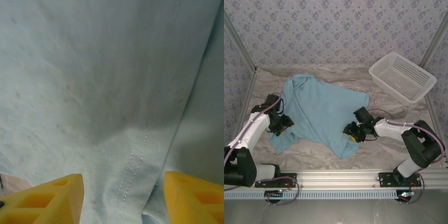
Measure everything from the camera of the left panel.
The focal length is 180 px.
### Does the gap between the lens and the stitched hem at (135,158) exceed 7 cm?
yep

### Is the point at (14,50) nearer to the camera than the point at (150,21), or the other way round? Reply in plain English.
The point at (150,21) sits closer.

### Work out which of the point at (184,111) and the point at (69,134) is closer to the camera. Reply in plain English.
The point at (184,111) is closer.

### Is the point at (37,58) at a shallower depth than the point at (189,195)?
nope

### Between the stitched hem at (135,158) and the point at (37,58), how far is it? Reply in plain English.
Straight line: 9.0 cm.

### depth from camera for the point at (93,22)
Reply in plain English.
8.8 cm or so.

